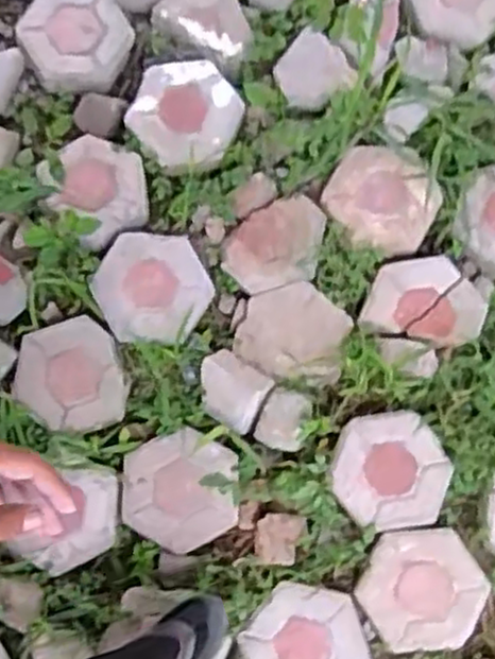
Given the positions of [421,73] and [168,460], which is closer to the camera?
[168,460]

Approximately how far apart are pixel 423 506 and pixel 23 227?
0.861 meters

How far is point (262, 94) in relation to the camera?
1.554 m

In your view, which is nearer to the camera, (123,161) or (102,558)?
(102,558)

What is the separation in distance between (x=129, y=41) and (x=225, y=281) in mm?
517

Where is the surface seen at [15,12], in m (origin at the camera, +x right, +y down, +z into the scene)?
(-0.460, -0.617, 1.624)

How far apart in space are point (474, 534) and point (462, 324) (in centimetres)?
36.9

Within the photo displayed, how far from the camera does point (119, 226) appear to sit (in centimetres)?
145.3

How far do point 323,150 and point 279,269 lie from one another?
239 mm

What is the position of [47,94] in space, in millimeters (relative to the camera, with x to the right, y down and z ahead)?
(-386, -442, 1563)

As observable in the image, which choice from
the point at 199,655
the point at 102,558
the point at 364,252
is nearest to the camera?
the point at 199,655

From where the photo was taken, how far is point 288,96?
1.544 metres

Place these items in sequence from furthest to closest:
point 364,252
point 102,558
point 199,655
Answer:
point 364,252, point 102,558, point 199,655

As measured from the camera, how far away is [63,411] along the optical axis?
1.363m

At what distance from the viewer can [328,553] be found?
51.73 inches

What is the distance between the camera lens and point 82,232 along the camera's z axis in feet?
4.645

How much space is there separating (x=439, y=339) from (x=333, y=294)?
0.675 feet

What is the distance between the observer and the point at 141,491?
1.327 meters

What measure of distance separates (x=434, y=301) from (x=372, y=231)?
0.560ft

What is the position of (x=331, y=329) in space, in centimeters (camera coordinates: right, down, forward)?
(15.2, 0.6, 143.8)

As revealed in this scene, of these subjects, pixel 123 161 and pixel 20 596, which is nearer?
pixel 20 596

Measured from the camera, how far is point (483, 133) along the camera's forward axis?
154.1 cm

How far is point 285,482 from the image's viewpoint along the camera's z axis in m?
1.347
